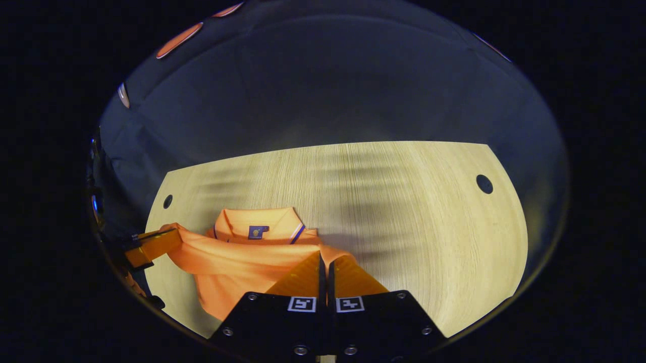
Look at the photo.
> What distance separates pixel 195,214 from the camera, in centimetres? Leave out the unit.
28.1
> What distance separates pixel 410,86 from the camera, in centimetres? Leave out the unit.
18.4
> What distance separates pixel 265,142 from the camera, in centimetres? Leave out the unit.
32.5
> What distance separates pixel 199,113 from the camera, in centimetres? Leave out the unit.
21.9
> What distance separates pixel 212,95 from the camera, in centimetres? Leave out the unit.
18.9
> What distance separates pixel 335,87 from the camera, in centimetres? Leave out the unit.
20.4
